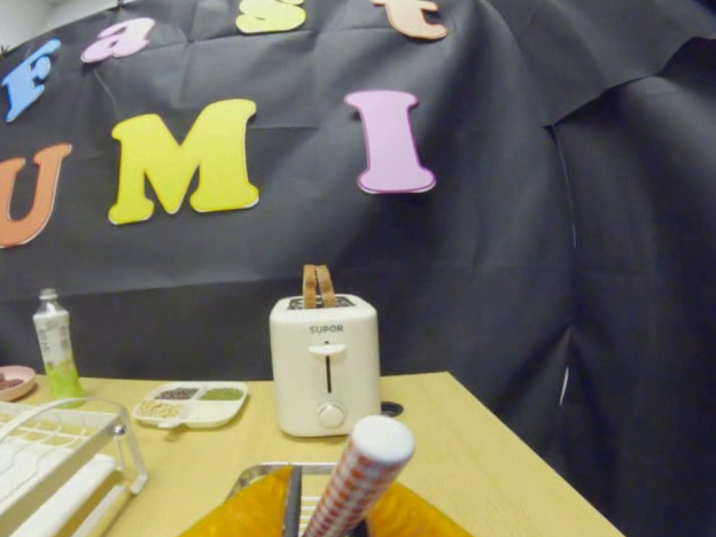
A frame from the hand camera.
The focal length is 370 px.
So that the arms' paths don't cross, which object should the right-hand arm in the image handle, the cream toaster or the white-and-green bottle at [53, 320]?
The cream toaster
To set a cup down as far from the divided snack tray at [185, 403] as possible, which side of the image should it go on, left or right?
Right
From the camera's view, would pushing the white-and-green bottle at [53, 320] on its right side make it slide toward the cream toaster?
No
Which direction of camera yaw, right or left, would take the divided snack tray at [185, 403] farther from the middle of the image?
Right
